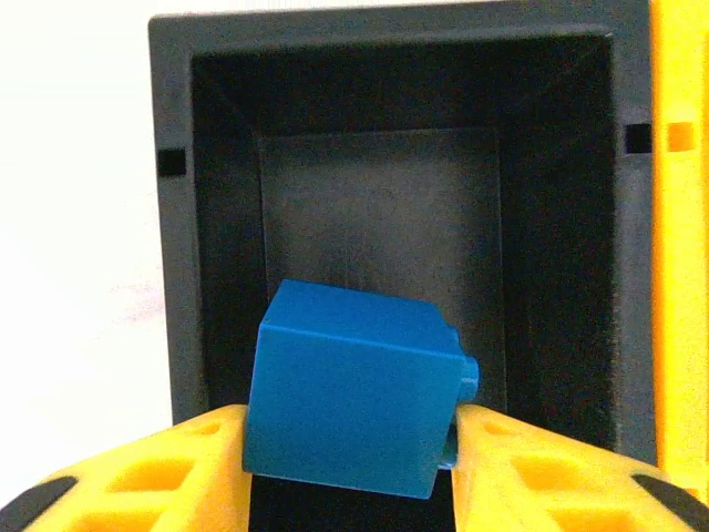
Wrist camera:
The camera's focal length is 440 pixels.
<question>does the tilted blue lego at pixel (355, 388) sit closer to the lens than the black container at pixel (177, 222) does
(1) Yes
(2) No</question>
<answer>1</answer>
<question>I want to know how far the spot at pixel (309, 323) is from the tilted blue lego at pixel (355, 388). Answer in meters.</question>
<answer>0.015m</answer>
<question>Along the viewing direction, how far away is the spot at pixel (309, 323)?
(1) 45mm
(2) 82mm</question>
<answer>2</answer>
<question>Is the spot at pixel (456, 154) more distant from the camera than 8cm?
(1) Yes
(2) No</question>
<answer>1</answer>
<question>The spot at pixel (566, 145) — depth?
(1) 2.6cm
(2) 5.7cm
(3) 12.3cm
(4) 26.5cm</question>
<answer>3</answer>
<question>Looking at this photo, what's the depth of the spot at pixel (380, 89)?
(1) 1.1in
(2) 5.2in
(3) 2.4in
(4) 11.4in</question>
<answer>2</answer>
